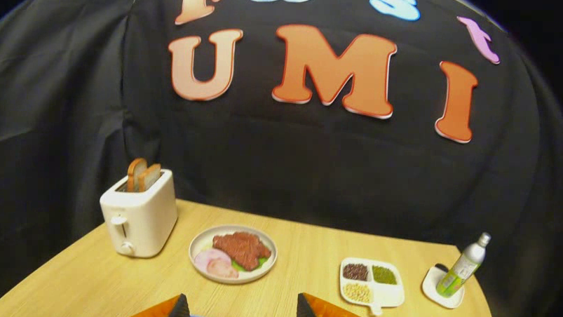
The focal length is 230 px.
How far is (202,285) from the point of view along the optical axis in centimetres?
36.0

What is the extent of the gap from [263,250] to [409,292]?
375 mm

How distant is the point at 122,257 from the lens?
1.273ft

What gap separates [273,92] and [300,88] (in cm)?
8.6

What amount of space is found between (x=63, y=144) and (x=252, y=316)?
0.899m

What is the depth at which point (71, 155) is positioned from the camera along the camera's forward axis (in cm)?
60.8

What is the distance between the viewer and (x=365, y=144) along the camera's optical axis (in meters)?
0.686

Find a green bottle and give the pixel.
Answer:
(463, 266)

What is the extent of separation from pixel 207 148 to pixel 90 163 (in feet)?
1.640

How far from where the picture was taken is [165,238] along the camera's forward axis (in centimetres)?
46.6

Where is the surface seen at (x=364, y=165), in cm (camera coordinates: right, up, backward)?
(26.4, -1.7, -70.2)

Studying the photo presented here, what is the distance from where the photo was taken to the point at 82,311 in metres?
0.195

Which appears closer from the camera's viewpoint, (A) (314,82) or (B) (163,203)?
(B) (163,203)

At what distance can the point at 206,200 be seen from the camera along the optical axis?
866mm

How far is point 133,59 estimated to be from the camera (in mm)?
722

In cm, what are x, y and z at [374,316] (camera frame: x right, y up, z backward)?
(19.9, -32.4, -31.1)

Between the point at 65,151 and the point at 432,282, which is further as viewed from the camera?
the point at 65,151

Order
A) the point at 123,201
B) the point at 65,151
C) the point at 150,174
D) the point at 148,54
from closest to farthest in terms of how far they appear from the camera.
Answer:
the point at 123,201
the point at 150,174
the point at 65,151
the point at 148,54

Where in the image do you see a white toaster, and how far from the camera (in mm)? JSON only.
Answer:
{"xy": [139, 220], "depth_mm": 376}
